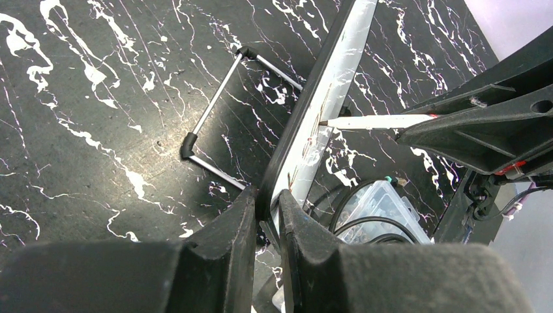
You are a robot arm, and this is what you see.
**Question:** Quick one: depth of pixel (203, 89) in inches?
**Answer:** 12.2

**Question:** distance from camera to pixel (265, 88) in inches?
**Answer:** 13.6

**Question:** Checking: how far is pixel (463, 214) from my camera right now in inches?
**Answer:** 19.0

**Question:** Check the photo: how much farther is pixel (239, 189) than pixel (23, 179) in inches?
**Answer:** 3.2

**Question:** is pixel (252, 136) more distant from the lens than pixel (354, 101)
Yes or no?
**Answer:** no

**Question:** How far from pixel (203, 89) is pixel (354, 101) in inches?
**Answer:** 8.6

